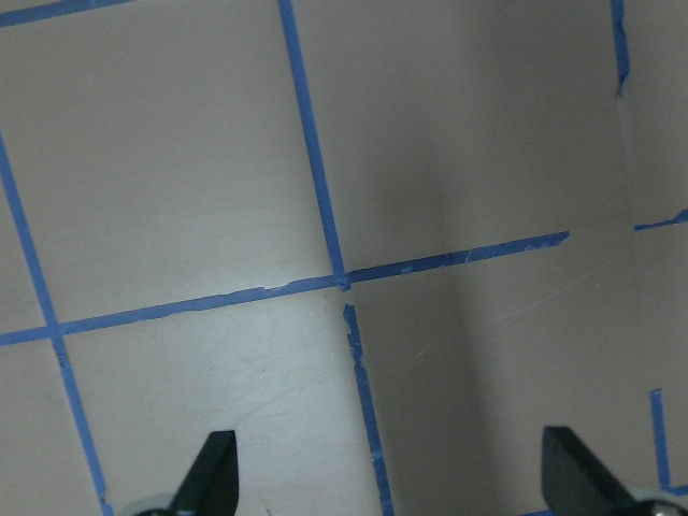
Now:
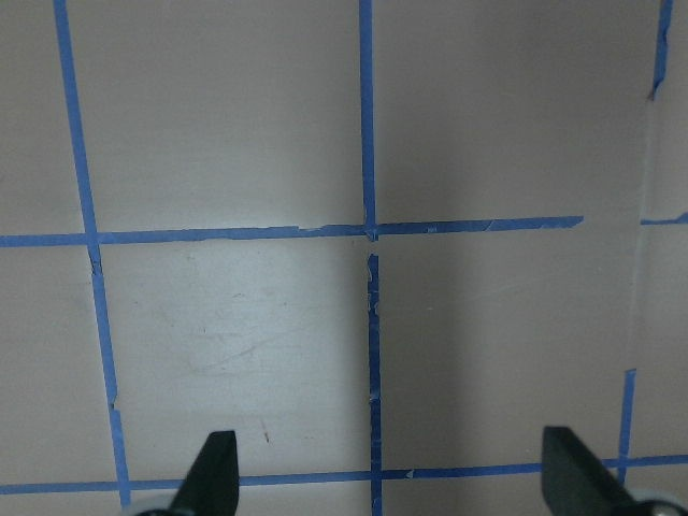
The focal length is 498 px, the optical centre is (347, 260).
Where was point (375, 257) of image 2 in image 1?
[351, 307]
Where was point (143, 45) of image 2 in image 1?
[76, 127]
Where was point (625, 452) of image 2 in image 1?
[666, 481]
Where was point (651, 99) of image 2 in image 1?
[620, 95]
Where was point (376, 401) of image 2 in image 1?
[379, 461]
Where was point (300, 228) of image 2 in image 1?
[265, 288]
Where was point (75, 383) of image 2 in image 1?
[60, 482]
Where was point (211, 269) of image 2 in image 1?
[180, 345]
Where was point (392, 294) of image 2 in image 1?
[376, 343]
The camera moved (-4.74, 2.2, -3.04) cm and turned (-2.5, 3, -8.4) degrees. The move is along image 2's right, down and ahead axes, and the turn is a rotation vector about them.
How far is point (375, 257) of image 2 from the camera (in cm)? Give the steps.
In image 1: (351, 307)
Lens distortion: small
Corrected for the turn = (351, 307) rotated by (2.5, -3, 8.4) degrees = (320, 283)
Disparity in x = 320 - 375 = -55 px
Pixels from centre = 320 - 347 = -27 px
Depth = (focal length × move right - pixels from centre × move ahead) / disparity = (498 × (-4.74) - (-27) × (-3.04)) / (-55) = (-2360.52 - 82.08) / (-55) = -2442.6 / (-55) = 44.4 cm
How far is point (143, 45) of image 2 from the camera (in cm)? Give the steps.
In image 1: (76, 127)
Lens distortion: small
Corrected for the turn = (76, 127) rotated by (2.5, -3, 8.4) degrees = (62, 57)
Disparity in x = 62 - 143 = -81 px
Pixels from centre = 62 - 347 = -285 px
Depth = (focal length × move right - pixels from centre × move ahead) / disparity = (498 × (-4.74) - (-285) × (-3.04)) / (-81) = (-2360.52 - 866.4) / (-81) = -3226.92 / (-81) = 39.8 cm
